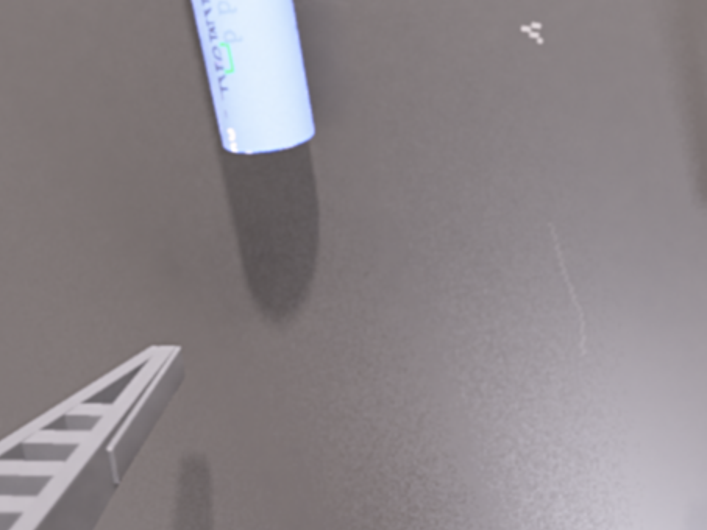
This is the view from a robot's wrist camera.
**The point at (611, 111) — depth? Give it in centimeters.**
12.7 centimeters, roughly.

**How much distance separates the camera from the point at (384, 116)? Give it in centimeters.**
Somewhere near 13.1 centimeters.

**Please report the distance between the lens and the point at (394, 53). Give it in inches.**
I'd say 5.0 inches.

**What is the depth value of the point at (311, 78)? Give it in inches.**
I'd estimate 5.1 inches.

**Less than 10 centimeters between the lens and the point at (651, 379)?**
nope

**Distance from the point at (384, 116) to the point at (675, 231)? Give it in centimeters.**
I'd say 5.6 centimeters.

